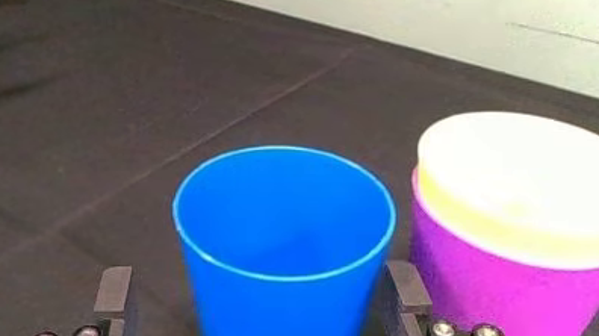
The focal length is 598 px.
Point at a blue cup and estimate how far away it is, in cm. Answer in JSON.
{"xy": [286, 265], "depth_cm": 21.9}
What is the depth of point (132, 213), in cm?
30.4
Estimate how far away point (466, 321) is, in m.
0.171
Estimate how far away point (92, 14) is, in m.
0.573
